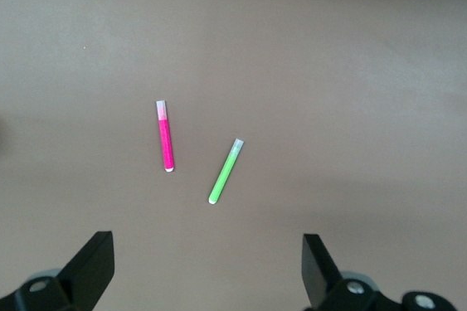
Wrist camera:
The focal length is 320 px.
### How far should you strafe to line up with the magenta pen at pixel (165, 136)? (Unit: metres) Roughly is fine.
That's 0.11m to the left.

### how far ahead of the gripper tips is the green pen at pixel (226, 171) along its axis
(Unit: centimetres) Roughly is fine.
Roughly 43cm ahead of the tips.

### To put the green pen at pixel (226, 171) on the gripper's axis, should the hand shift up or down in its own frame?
It's down.

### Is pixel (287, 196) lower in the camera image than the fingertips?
No.

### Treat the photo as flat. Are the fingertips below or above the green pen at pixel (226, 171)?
In the photo, the fingertips are below the green pen at pixel (226, 171).

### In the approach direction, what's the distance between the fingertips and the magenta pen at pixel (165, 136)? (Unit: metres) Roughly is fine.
Approximately 0.43m.

